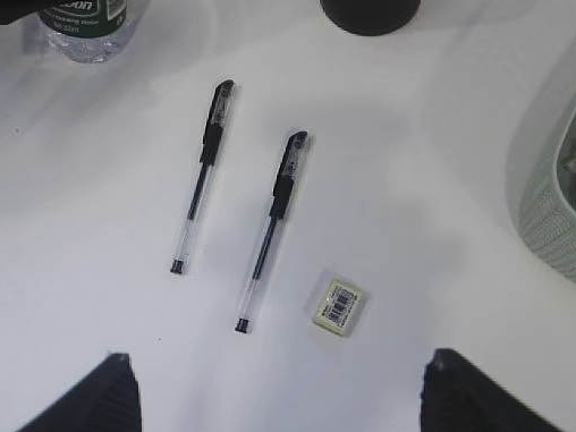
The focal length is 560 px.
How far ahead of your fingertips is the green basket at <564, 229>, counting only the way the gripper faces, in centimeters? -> 17.7
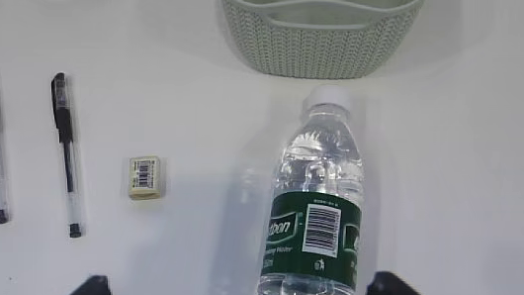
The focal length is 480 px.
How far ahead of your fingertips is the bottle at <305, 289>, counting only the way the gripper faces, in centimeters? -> 13.2
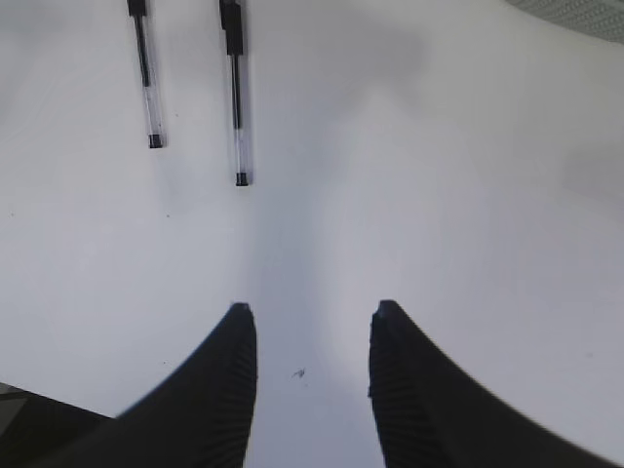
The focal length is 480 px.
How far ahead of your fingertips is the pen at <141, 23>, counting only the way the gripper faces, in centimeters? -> 23.2
